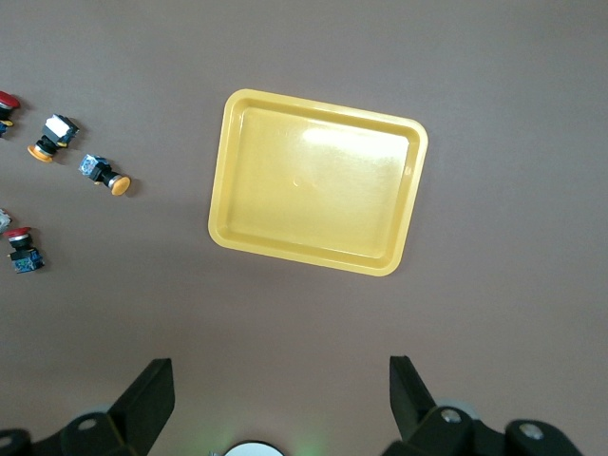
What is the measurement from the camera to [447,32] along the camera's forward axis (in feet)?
1.91

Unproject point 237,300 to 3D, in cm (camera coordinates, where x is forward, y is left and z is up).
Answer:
(67.5, 12.7, -13.1)

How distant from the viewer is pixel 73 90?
62.9cm

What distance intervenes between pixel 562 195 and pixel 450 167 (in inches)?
7.69

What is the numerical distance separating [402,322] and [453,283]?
114 mm

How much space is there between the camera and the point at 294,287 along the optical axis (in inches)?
26.17

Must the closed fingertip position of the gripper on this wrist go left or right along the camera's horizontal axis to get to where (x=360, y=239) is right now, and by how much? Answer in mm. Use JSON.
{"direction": "right", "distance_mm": 106}

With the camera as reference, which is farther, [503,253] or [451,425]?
[503,253]

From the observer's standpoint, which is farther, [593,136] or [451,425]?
[593,136]

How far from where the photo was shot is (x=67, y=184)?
2.154 feet

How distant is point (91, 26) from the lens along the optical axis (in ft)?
2.00

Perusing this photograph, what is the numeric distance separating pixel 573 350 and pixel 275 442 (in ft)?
1.91

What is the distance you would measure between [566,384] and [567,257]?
0.785 ft

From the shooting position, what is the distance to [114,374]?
71.3cm

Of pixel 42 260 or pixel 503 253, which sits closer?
pixel 503 253

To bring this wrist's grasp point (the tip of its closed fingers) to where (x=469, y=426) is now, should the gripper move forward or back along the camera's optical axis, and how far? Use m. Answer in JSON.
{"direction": "back", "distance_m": 0.064}

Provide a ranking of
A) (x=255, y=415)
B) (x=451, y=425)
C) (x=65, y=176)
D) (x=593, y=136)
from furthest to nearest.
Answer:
1. (x=255, y=415)
2. (x=65, y=176)
3. (x=593, y=136)
4. (x=451, y=425)

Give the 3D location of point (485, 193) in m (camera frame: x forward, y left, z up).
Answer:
(0.620, -0.305, 0.061)

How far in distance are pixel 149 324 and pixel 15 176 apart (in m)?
0.36

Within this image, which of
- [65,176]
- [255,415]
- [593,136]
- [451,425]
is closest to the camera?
[451,425]

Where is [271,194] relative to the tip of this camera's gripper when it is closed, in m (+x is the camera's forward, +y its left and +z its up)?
(0.476, 0.050, 0.121)

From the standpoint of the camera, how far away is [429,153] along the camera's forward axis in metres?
0.61

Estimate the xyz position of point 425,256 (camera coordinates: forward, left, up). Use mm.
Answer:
(643, -208, -48)

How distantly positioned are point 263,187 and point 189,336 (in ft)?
1.04

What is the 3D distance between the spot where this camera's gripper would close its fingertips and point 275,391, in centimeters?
59.5

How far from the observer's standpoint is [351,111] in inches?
23.24

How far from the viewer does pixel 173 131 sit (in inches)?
24.84
